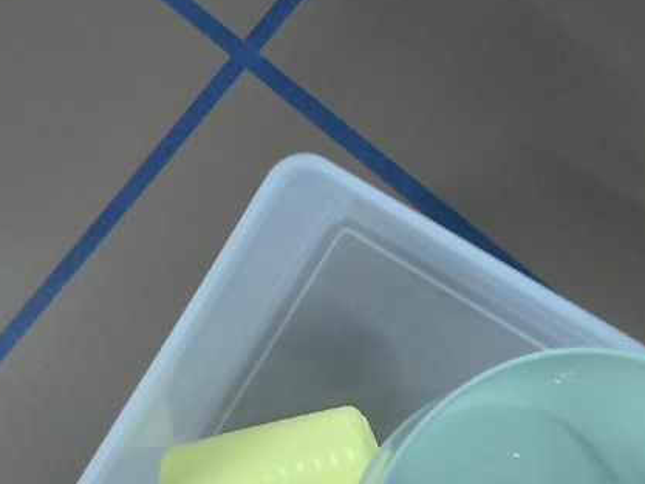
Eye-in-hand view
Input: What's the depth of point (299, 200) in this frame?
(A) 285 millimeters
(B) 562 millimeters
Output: (A)
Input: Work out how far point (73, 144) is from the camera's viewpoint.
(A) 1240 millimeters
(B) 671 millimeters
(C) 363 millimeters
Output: (C)
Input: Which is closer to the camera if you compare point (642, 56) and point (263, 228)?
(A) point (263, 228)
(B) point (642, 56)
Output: (A)
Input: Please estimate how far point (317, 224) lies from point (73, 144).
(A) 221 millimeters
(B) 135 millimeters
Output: (B)
